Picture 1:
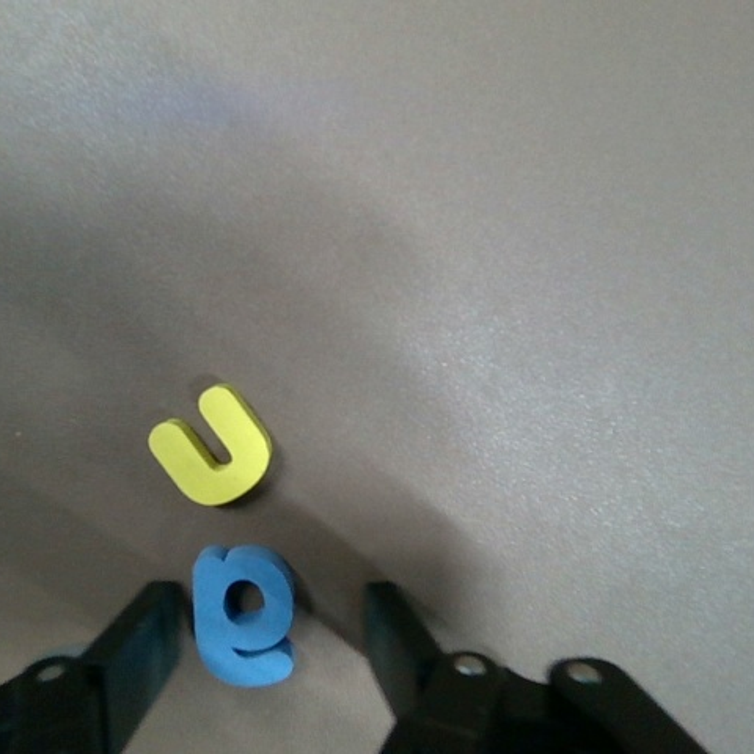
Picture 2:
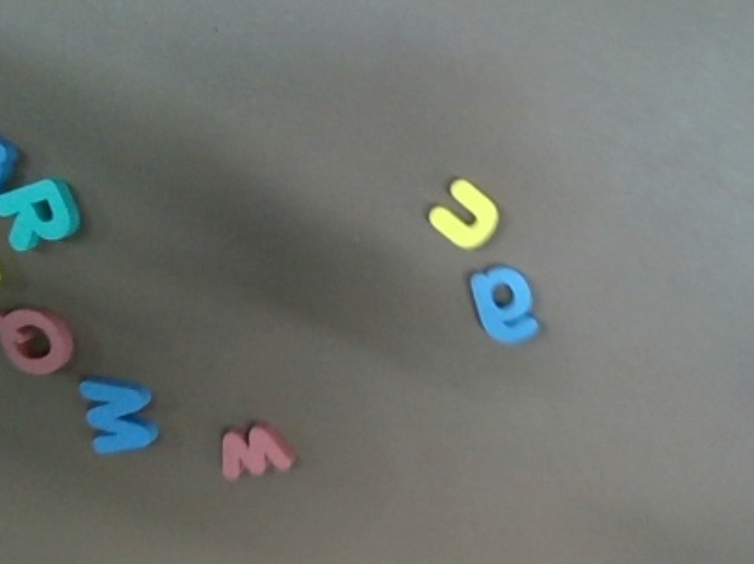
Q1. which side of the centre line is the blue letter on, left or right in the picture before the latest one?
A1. Left

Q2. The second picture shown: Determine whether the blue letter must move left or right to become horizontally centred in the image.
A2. Left

